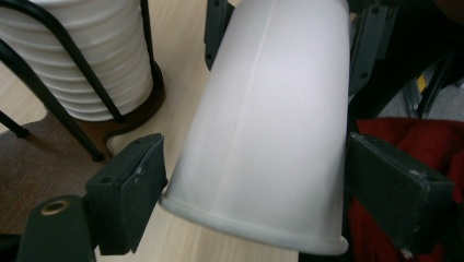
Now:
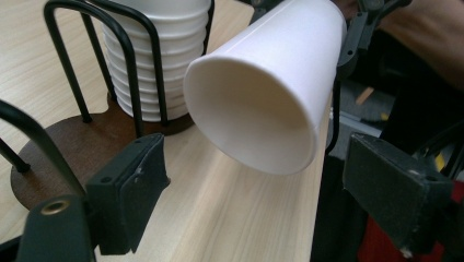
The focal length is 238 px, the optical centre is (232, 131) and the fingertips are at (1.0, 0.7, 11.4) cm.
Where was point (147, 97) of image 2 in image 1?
[84, 98]
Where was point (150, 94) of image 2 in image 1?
[86, 94]
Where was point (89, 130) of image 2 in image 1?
[28, 147]
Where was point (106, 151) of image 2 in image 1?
[56, 169]
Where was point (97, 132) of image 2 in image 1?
[40, 147]
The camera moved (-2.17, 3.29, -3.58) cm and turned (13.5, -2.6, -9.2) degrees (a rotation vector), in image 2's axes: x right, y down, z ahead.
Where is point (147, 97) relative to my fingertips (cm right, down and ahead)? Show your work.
Same point in image 1: (84, 98)
Lens distortion: small
With the camera's turn undone = (84, 98) rotated by (-13.5, 2.6, 9.2) degrees = (103, 133)
Parallax in x = 103 - 147 = -44 px
Pixels from centre = 103 - 232 = -129 px
Depth = (focal length * move right - pixels from centre * move ahead) / parallax = (238 * (-2.17) - (-129) * (-3.58)) / (-44) = (-516.46 - 461.82) / (-44) = -978.28 / (-44) = 22.2 cm
Right of the camera = (x - centre x) * depth / focal length = (147 - 232) * 22.2 / 238 = -7.9 cm
Down from the camera = (y - centre y) * depth / focal length = (97 - 131) * 22.2 / 238 = -3.2 cm
Offset = (right, down, depth) - fingertips = (-7.9, -3.2, 22.2) - (1.0, 0.7, 11.4) = (-8.9, -3.9, 10.8) cm
Between the fingers? no
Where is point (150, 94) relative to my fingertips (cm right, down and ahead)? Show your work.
Same point in image 1: (86, 94)
Lens distortion: small
With the camera's turn undone = (86, 94) rotated by (-13.5, 2.6, 9.2) degrees = (106, 129)
Parallax in x = 106 - 150 = -44 px
Pixels from centre = 106 - 232 = -126 px
Depth = (focal length * move right - pixels from centre * move ahead) / parallax = (238 * (-2.17) - (-126) * (-3.58)) / (-44) = (-516.46 - 451.08) / (-44) = -967.54 / (-44) = 22.0 cm
Right of the camera = (x - centre x) * depth / focal length = (150 - 232) * 22.0 / 238 = -7.6 cm
Down from the camera = (y - centre y) * depth / focal length = (94 - 131) * 22.0 / 238 = -3.4 cm
Offset = (right, down, depth) - fingertips = (-7.6, -3.4, 22.0) - (1.0, 0.7, 11.4) = (-8.6, -4.1, 10.6) cm
Between the fingers? no
